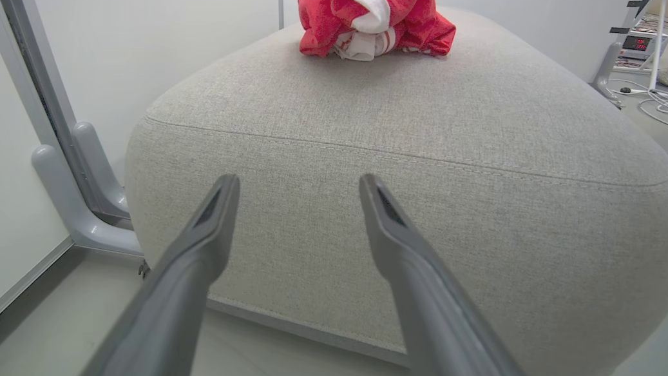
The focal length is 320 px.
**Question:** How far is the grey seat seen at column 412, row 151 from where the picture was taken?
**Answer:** 25.9 cm

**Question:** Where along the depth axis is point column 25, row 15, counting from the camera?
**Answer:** 36.6 cm

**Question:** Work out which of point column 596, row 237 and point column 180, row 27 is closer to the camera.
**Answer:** point column 596, row 237

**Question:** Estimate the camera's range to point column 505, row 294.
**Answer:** 27.0 cm

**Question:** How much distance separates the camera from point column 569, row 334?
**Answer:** 27.9 cm

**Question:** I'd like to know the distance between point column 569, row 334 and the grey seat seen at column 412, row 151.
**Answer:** 20.0 cm

